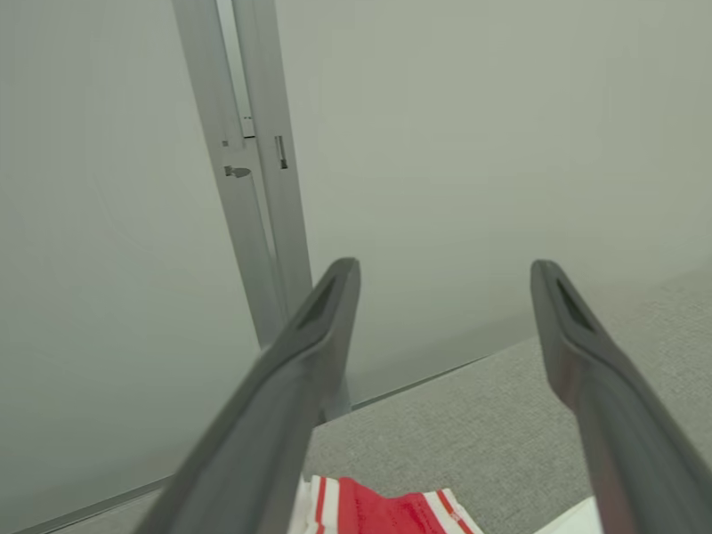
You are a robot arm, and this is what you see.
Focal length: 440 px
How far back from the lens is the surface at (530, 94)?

It's 52.6 centimeters away.

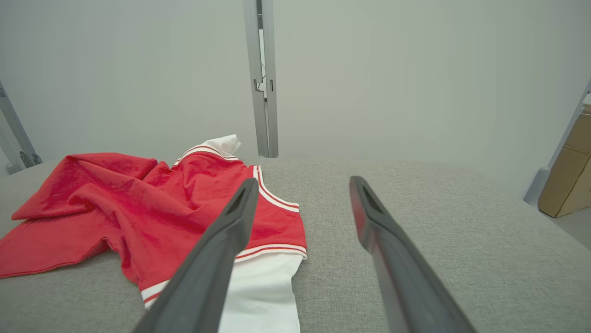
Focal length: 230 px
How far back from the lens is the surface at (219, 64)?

It's 70.6 centimeters away.

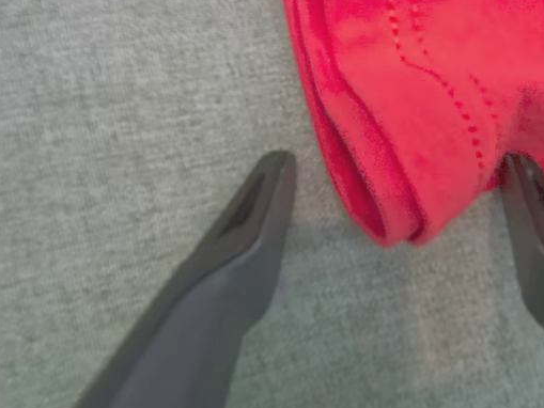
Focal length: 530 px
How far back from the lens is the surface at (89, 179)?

It's 9.7 centimeters away.

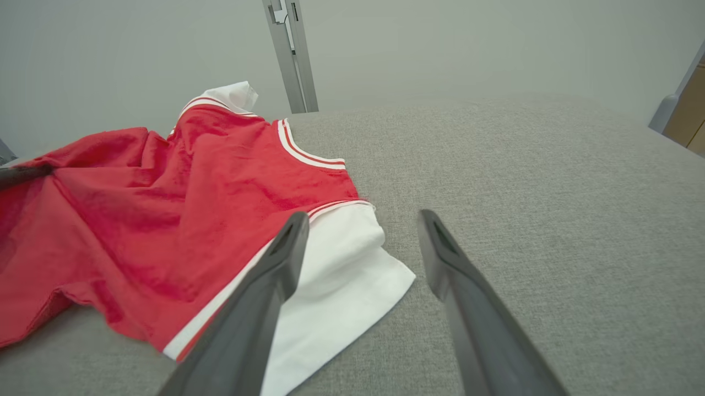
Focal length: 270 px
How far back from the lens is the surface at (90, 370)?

It's 15.8 centimeters away.

